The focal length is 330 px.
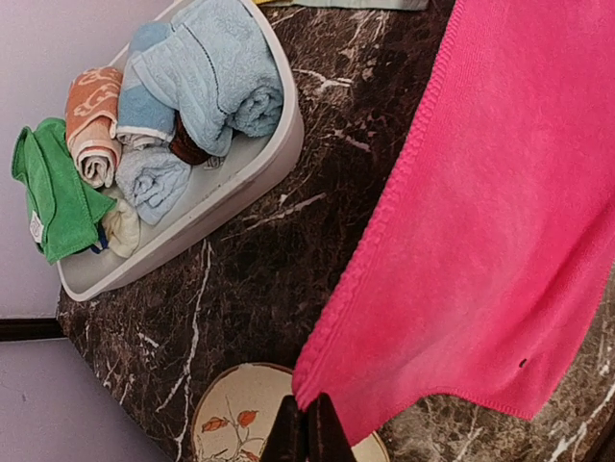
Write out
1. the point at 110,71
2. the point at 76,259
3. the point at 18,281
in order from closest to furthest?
the point at 110,71 → the point at 76,259 → the point at 18,281

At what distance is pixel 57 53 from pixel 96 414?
21.38 inches

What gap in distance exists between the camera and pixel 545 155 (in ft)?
0.636

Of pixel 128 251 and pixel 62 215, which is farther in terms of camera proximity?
pixel 128 251

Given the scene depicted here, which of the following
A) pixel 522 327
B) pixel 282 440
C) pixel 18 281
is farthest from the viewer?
pixel 18 281

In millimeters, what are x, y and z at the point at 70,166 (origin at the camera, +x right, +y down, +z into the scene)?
(-234, -68, 278)

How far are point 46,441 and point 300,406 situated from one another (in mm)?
456

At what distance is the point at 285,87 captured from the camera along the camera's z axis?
0.223 m

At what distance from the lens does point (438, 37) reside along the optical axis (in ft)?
0.849

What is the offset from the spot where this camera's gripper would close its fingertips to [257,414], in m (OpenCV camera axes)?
(-0.042, 0.116, 0.183)

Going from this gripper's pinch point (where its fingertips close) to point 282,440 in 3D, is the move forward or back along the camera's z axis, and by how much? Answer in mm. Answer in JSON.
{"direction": "back", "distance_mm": 27}

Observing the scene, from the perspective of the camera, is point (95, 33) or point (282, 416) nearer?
point (282, 416)

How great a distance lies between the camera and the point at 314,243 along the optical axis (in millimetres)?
285

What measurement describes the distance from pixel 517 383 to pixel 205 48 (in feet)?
1.238

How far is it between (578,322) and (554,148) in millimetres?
132

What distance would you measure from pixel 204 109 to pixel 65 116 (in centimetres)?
18.3

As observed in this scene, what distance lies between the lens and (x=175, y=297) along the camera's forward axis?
0.345 metres

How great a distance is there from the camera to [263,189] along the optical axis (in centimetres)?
28.3

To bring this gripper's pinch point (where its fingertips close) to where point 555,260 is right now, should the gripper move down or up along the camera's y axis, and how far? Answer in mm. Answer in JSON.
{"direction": "up", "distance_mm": 33}

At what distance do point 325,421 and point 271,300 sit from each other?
0.225 metres

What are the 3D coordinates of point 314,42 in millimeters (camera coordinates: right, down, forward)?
(17, -202, 313)

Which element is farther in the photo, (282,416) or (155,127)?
(155,127)

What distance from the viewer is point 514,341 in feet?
0.631

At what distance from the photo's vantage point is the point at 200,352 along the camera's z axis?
12.69 inches

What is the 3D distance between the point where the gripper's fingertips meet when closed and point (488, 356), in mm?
172

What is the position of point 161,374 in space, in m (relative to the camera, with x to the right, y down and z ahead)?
(-0.163, 0.169, 0.343)

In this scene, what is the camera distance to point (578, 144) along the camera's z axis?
0.605 ft
